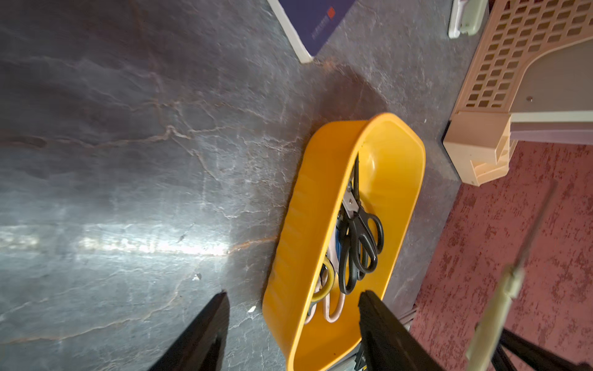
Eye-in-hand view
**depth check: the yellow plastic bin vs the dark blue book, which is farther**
the yellow plastic bin

